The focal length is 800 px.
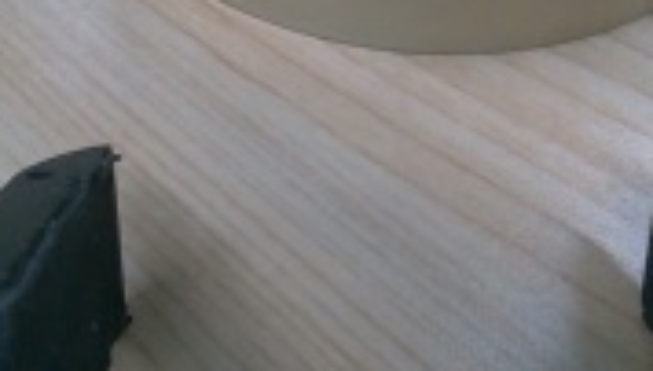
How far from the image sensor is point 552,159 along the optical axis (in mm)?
116

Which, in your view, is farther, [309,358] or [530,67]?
[530,67]

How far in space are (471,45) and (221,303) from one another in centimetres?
5.4

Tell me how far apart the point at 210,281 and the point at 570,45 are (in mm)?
67

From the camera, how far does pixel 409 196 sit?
11.3 cm

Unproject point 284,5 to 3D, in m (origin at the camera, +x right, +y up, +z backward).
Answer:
(-0.006, 0.028, -0.120)

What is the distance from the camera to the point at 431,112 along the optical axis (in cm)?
11.9

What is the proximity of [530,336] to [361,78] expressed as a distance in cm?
4.5

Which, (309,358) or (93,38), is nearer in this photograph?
(309,358)

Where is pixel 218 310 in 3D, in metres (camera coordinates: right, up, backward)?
(-0.014, -0.016, -0.105)

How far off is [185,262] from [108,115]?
0.027 meters

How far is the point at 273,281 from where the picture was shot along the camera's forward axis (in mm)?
107

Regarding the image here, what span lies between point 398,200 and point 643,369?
0.038m

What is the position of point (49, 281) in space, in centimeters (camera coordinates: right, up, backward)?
(-2.4, -0.8, -7.0)

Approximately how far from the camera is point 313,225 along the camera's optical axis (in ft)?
0.364

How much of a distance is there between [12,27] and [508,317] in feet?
0.287

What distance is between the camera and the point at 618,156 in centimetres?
11.7

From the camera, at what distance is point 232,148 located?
0.116 m

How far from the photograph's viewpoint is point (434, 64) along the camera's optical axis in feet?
0.405

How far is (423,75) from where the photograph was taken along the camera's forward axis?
122mm
